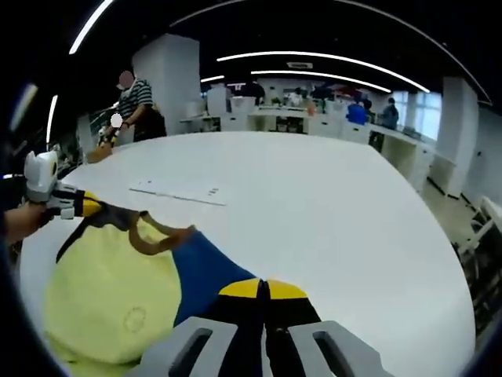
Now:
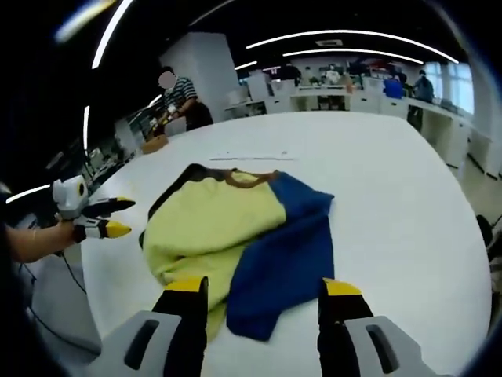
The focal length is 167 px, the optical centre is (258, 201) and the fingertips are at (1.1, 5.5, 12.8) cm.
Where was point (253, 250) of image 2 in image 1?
out of view
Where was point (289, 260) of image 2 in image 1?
out of view
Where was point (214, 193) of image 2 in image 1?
[113, 250]
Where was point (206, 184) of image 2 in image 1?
[107, 233]
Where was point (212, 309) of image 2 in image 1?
out of view
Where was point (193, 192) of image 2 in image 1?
[91, 243]
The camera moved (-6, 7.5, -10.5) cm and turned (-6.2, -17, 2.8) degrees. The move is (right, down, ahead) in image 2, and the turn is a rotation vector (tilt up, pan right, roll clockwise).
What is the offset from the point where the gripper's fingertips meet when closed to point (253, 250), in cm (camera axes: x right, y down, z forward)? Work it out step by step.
Match in image 1: out of view, so can't triangulate
Depth ≈ 18.3 cm
Right of the camera = (x - centre x) · depth / focal length = (253 - 258) · 18.3 / 167 = -0.5 cm
Down from the camera = (y - centre y) · depth / focal length = (250 - 201) · 18.3 / 167 = 5.4 cm
From the fingertips = (right, down, depth) - fingertips = (-0.5, 5.4, 18.3) - (1.1, 5.5, 12.8) = (-1.6, -0.1, 5.5) cm
Would the fingertips close on that exact spot? no
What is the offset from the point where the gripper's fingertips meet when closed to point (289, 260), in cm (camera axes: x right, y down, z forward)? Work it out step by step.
Match in image 1: out of view, so can't triangulate
Depth ≈ 18.0 cm
Right of the camera ≈ 3.4 cm
Down from the camera ≈ 6.7 cm
From the fingertips = (right, down, depth) - fingertips = (3.4, 6.7, 18.0) - (1.1, 5.5, 12.8) = (2.3, 1.2, 5.2) cm
Would the fingertips close on that exact spot? no
